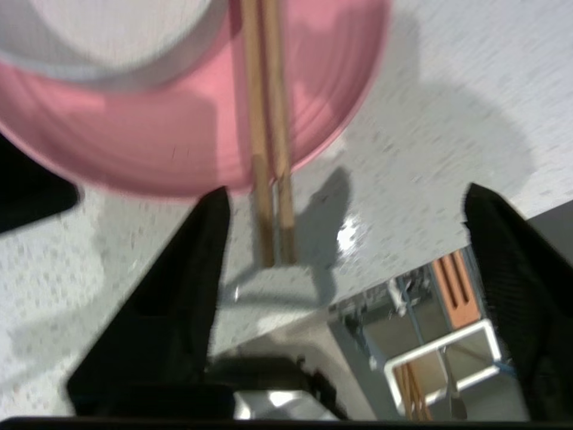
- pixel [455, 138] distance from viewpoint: 22 centimeters.
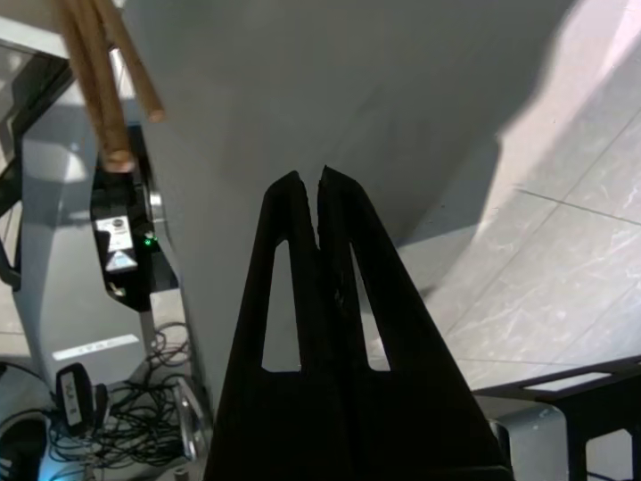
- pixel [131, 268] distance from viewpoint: 82 centimeters.
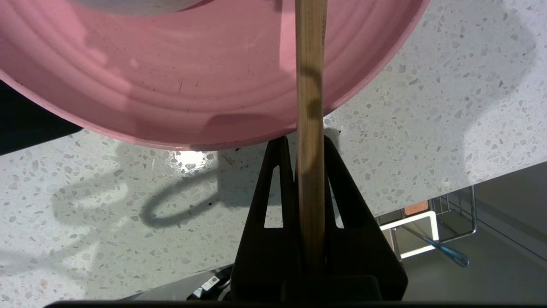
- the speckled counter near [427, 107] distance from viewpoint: 15 centimeters.
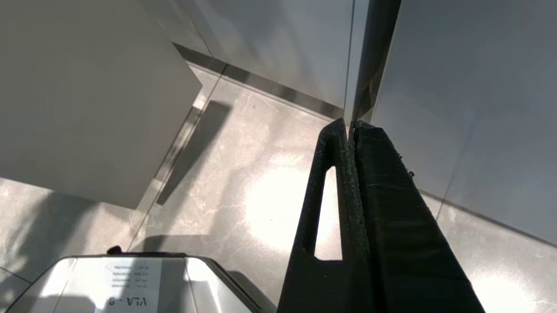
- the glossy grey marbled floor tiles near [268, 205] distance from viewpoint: 87 centimeters.
